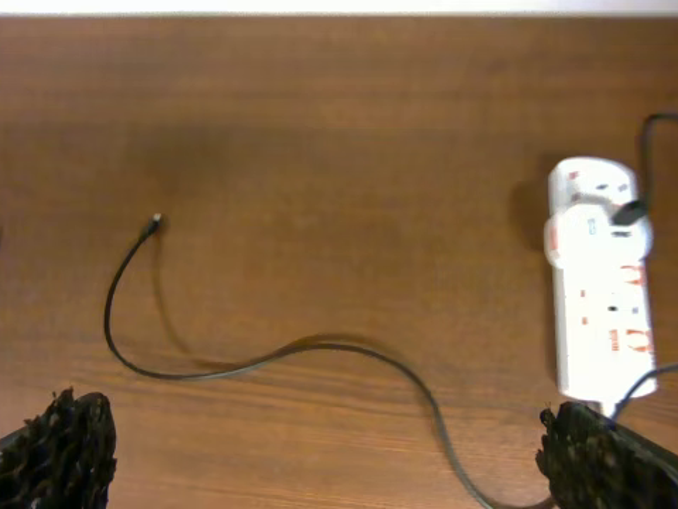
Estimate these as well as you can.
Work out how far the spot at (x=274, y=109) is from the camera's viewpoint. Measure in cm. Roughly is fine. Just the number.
48

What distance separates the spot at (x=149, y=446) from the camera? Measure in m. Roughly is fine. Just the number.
0.38

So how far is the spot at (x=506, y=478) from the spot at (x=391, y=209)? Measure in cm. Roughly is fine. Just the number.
24

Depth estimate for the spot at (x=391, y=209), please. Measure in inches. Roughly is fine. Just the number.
17

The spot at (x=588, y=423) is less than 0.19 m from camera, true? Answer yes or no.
Yes

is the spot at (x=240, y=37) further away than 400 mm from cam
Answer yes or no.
Yes

